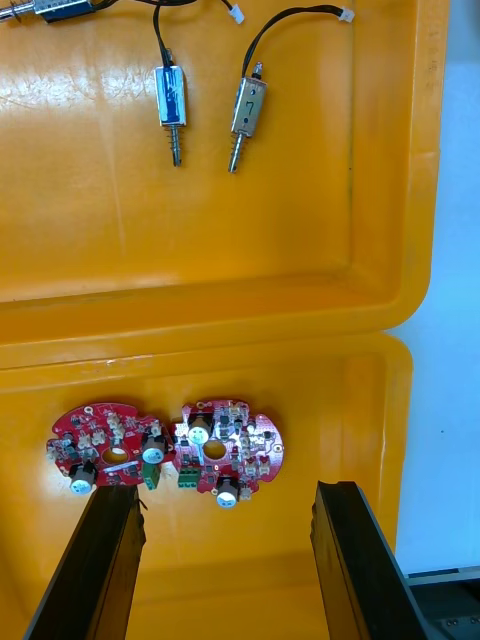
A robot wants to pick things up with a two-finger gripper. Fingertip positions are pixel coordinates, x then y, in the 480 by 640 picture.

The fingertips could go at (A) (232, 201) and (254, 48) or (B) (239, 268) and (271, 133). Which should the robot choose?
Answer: A

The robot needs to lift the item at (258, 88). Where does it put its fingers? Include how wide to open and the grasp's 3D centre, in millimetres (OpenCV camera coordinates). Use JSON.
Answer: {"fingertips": [[212, 122], [271, 135]], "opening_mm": 36, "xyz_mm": [7, -110, 237]}

